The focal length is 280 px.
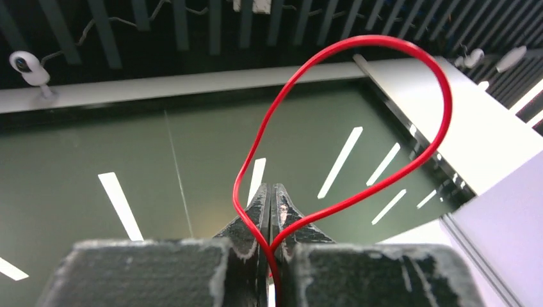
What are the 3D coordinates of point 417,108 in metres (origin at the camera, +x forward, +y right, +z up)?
(1.528, 0.788, 0.256)

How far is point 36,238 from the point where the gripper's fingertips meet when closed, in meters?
0.978

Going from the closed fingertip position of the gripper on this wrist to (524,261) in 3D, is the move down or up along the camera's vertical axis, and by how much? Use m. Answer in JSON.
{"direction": "down", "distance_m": 0.280}

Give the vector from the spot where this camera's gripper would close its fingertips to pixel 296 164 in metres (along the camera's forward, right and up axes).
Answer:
(1.064, 0.093, -0.024)

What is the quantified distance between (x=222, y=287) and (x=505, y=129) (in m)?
1.946

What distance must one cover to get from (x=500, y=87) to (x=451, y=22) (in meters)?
0.912

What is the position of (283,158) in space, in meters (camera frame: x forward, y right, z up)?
(1.217, 0.032, -0.020)

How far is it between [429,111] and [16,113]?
6.188 ft

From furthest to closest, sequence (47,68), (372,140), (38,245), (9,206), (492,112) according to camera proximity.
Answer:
(492,112), (372,140), (47,68), (9,206), (38,245)

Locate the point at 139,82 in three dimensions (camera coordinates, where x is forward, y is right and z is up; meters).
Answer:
(1.242, -0.614, 0.327)

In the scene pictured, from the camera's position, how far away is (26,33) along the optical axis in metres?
0.956

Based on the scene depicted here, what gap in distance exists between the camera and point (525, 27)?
169.8 cm

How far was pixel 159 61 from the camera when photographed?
123.2 centimetres

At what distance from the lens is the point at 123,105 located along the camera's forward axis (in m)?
1.166

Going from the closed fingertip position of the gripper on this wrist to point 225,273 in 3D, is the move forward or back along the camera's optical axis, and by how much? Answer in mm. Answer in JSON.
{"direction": "back", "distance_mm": 116}

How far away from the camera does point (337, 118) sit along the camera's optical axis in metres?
1.462

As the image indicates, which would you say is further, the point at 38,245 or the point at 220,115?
the point at 220,115

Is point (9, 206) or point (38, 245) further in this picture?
point (9, 206)

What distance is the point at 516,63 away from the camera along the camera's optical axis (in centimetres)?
190.6

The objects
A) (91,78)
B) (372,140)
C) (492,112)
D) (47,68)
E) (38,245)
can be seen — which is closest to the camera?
(38,245)

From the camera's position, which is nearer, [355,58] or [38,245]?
[38,245]

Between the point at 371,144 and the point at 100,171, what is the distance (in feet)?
3.887

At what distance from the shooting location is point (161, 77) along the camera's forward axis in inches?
50.73

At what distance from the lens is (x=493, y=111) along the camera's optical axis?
62.80 inches

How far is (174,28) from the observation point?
1153 mm

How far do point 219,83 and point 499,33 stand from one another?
172.2 cm

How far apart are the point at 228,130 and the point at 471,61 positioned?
5.244 feet
